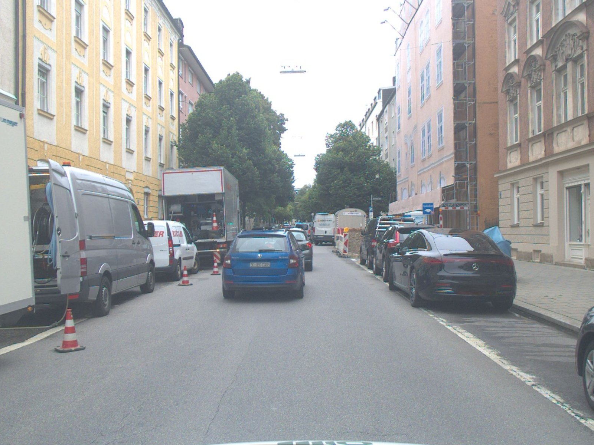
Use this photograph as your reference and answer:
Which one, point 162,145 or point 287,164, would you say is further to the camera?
point 287,164

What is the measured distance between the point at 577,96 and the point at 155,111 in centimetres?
2777

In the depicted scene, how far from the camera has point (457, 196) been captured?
36.5 meters

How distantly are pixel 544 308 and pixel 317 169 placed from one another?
162ft

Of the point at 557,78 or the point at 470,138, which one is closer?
the point at 557,78

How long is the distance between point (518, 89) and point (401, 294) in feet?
50.8

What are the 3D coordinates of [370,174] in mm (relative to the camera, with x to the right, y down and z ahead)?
(7137, -4430, 58491)

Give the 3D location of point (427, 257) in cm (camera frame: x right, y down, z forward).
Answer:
(246, 63, 1127)

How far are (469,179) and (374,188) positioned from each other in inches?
1070

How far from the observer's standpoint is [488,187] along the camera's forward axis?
3156 cm

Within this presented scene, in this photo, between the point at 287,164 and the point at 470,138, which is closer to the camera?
the point at 470,138

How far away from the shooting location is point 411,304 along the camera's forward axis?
1226cm

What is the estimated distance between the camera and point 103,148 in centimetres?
3005

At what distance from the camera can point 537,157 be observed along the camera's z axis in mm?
23746

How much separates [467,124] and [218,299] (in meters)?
22.3

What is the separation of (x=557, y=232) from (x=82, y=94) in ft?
69.5

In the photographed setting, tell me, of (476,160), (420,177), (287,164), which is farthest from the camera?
(287,164)

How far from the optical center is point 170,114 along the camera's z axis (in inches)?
1761

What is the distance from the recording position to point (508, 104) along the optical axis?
27.0 meters

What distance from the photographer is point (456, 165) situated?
31393 mm

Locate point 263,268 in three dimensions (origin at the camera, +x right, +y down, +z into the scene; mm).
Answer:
(-677, 875, 12035)

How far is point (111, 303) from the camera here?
11.2 metres

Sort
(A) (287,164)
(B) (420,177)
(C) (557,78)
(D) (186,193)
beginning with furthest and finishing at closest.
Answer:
(A) (287,164), (B) (420,177), (D) (186,193), (C) (557,78)
